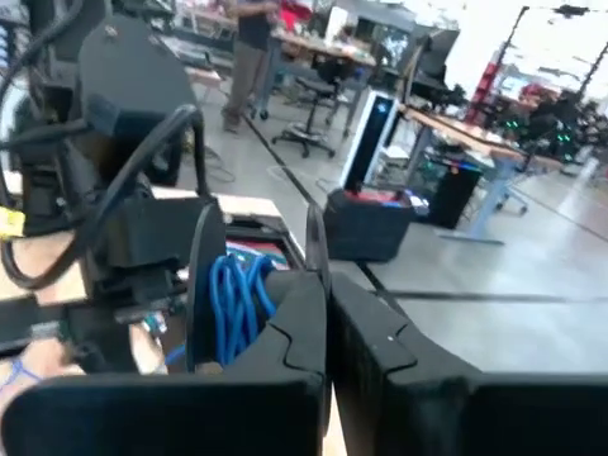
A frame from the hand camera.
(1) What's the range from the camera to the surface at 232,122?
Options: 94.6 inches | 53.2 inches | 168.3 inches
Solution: 168.3 inches
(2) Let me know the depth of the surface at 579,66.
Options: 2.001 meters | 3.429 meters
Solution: 3.429 meters
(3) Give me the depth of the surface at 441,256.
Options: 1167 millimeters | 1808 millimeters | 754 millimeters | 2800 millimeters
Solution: 2800 millimeters
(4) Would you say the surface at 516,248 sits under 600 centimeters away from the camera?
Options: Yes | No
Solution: Yes
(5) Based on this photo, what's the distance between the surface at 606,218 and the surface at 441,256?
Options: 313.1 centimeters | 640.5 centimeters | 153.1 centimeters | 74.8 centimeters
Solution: 313.1 centimeters
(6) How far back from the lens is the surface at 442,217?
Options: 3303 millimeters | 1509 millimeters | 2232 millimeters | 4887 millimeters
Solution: 3303 millimeters
